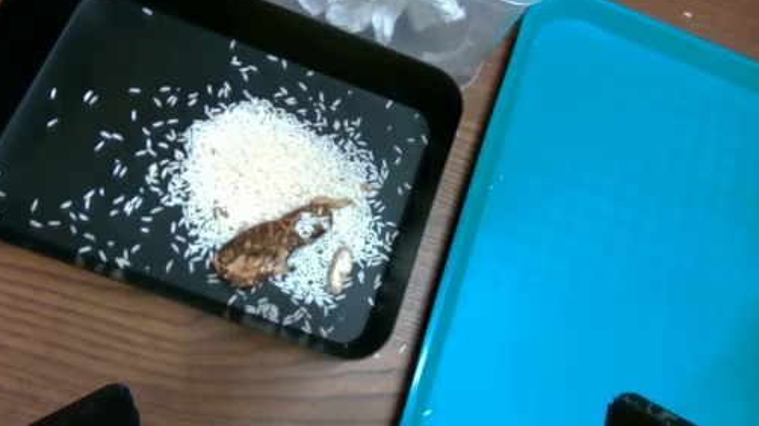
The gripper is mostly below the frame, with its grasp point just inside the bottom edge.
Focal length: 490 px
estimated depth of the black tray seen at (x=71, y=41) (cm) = 31.0
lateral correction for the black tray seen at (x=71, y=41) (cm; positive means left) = 19.3
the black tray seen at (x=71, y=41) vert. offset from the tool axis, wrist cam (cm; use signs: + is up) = 4.9
